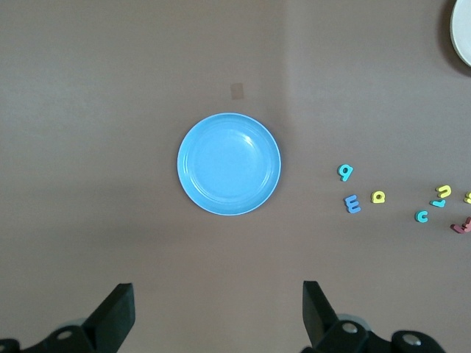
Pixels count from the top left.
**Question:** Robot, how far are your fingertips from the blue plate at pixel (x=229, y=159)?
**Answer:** 41.3 centimetres from the fingertips.

